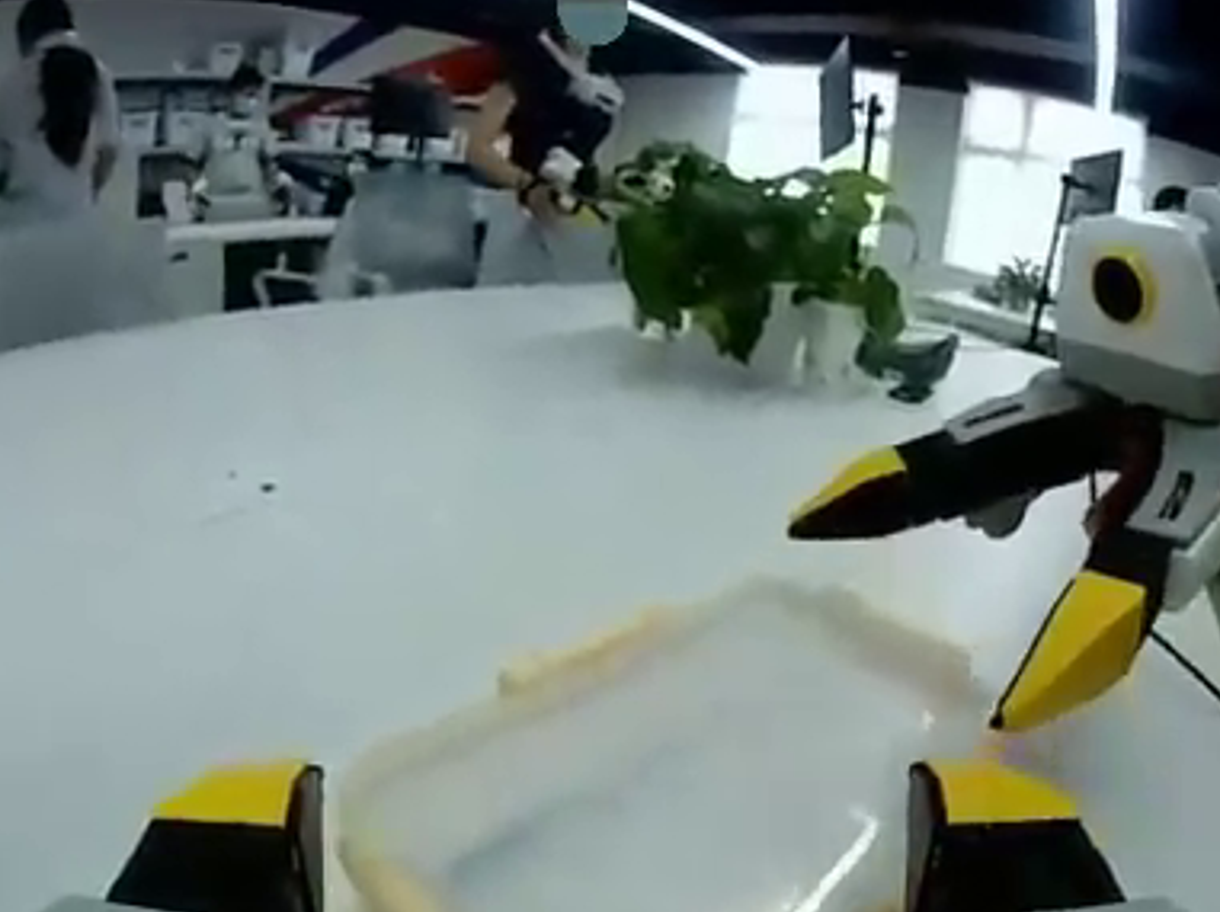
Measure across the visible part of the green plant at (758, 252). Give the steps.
Real size: about 21.1 cm
Endpoints: (742, 360), (769, 179)
Size in pixels = sqrt((769 - 742)^2 + (360 - 179)^2) = 183 px
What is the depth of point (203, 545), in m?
0.313
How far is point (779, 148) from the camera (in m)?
5.365
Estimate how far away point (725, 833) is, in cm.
20.5
